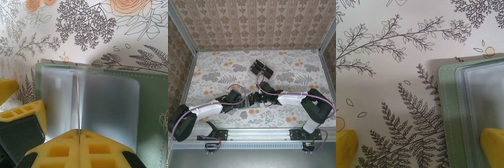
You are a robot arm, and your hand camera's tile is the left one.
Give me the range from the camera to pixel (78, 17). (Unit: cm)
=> It's roughly 14.8 cm from the lens.
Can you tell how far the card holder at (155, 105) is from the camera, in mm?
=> The camera is 104 mm from the card holder at (155, 105).
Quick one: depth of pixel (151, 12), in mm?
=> Somewhere near 106 mm.
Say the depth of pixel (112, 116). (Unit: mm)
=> Pixel (112, 116) sits about 119 mm away.
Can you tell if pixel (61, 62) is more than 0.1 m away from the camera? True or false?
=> true
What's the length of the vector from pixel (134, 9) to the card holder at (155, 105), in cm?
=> 7.9 cm
